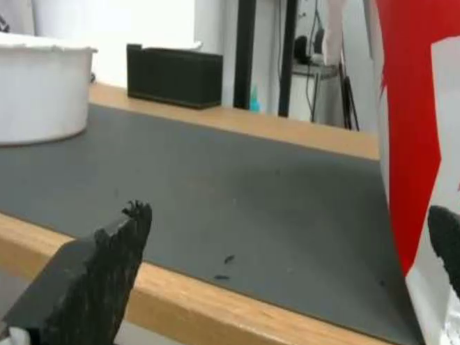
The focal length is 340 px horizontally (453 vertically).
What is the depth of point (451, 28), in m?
0.162
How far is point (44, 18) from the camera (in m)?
1.012
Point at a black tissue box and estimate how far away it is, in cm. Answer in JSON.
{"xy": [185, 78], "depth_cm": 77.4}
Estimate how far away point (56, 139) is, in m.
0.477
